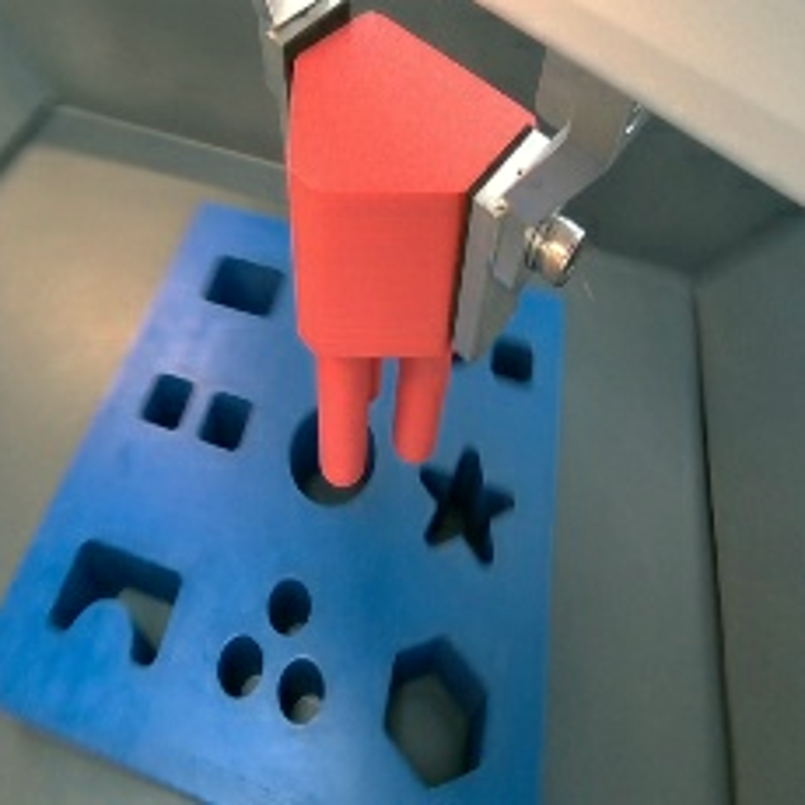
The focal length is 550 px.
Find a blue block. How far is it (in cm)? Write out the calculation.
Location: (194, 610)
Edges: (73, 465), (546, 593)
Size in the image = sqrt((546 - 73)**2 + (593 - 465)**2) = 490 px
Physical size ~ 22.4 cm
Depth = focal length * physical size / size in the image = 550 * 22.4 / 490 = 25.1 cm
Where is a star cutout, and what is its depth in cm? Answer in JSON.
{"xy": [467, 509], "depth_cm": 29.4}
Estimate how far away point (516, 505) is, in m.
0.257
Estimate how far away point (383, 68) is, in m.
0.131
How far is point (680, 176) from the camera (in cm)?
35.7
